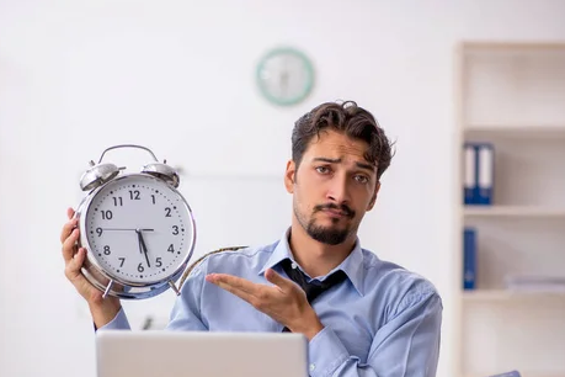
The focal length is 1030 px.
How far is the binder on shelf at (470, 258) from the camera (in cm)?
450.8
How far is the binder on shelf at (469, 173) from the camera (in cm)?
447.7
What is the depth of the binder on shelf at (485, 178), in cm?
447.7
